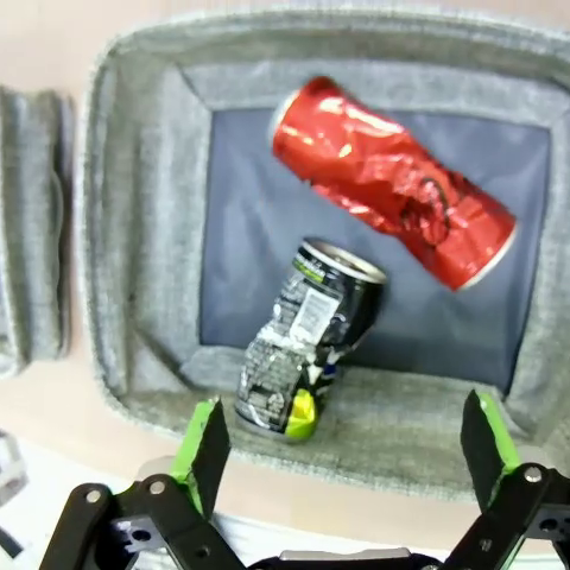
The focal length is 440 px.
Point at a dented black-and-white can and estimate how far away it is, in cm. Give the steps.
Position in the image: (304, 339)
Edges: (262, 429), (352, 253)
Size in pixels = √((352 - 262)² + (429 - 253)²) = 198 px
Real size ≈ 10.8 cm
Distance = focal length × real size / size in pixels = 440 × 10.8 / 198 = 24.0 cm
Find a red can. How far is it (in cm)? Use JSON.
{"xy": [394, 178], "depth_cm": 19.4}
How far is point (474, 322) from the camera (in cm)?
24.5
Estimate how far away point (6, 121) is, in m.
0.221
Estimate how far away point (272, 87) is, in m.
0.241
